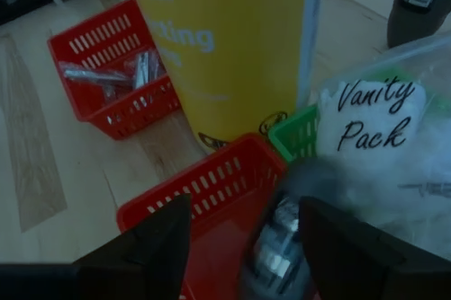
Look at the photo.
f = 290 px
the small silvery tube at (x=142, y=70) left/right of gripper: Left
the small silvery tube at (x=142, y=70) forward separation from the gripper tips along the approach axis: 23.7 cm
